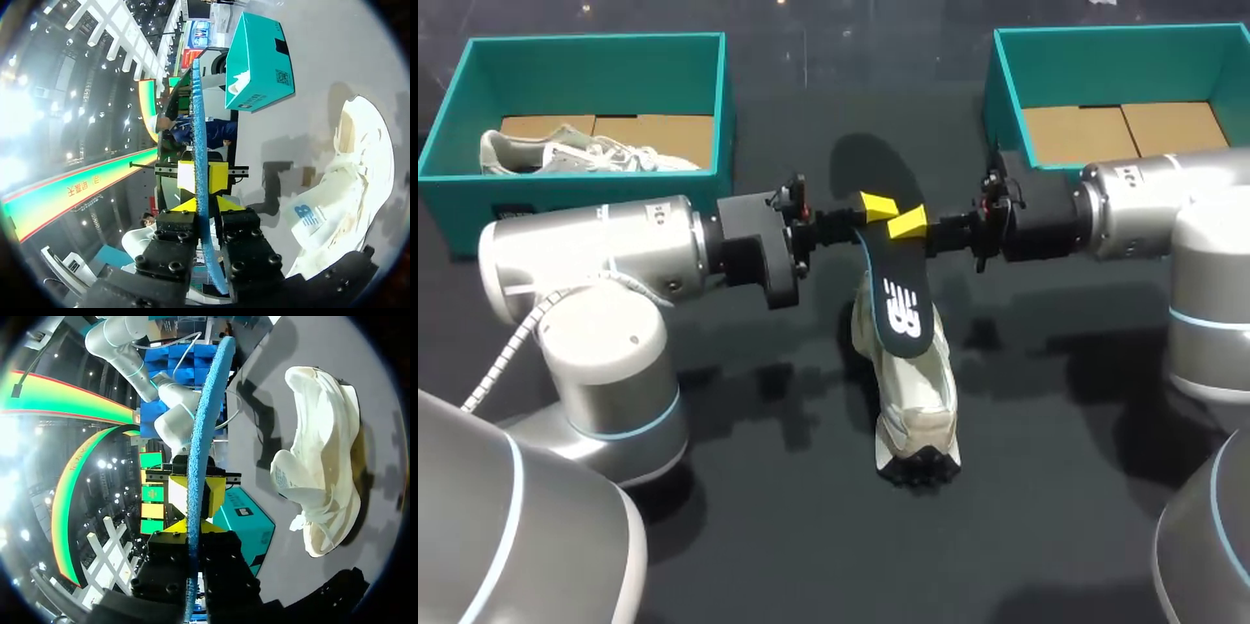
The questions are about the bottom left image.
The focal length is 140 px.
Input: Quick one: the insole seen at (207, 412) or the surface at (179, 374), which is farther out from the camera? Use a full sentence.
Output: Between the surface at (179, 374) and the insole seen at (207, 412), the object deeper in the scene is the surface at (179, 374).
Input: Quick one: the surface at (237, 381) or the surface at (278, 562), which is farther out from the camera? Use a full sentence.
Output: Between the surface at (278, 562) and the surface at (237, 381), the object deeper in the scene is the surface at (237, 381).
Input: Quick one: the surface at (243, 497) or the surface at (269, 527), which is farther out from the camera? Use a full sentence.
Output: Between the surface at (269, 527) and the surface at (243, 497), the object deeper in the scene is the surface at (243, 497).
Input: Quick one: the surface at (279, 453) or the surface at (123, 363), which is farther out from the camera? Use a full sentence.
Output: Between the surface at (123, 363) and the surface at (279, 453), the object deeper in the scene is the surface at (123, 363).
